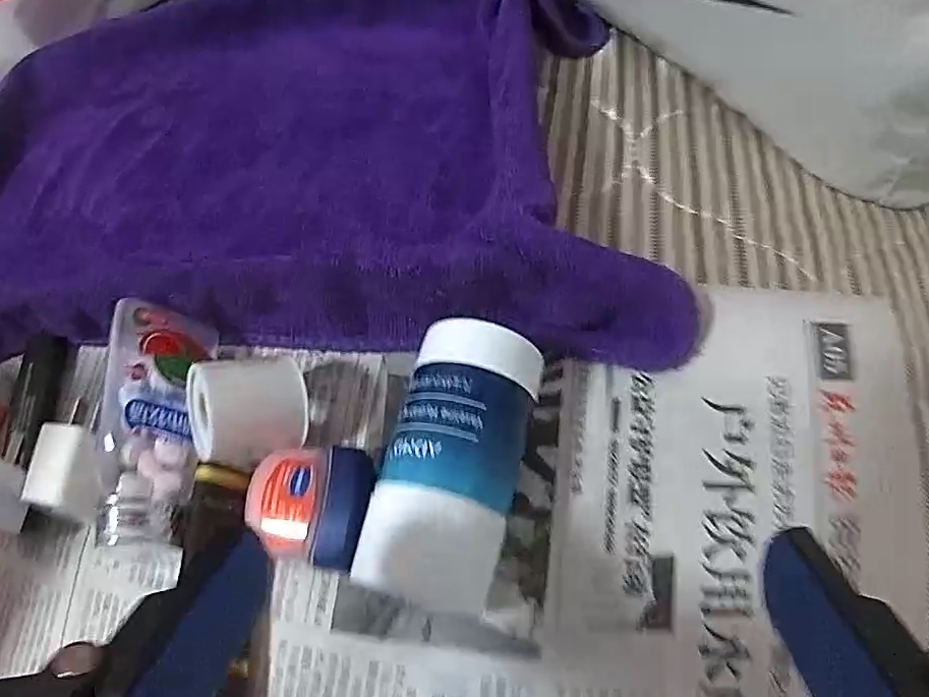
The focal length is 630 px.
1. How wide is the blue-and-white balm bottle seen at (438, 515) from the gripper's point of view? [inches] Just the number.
1.3
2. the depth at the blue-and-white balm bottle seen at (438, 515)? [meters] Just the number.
0.146
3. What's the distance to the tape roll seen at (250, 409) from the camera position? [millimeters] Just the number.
165
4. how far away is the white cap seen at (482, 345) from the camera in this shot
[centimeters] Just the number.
16.6
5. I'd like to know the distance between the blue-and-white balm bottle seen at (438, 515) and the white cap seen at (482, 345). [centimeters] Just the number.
4.7
